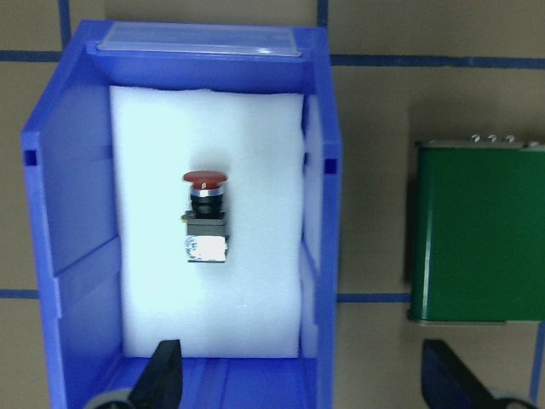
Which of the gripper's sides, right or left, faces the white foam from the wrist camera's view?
Left.
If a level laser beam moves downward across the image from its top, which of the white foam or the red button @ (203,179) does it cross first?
The red button.
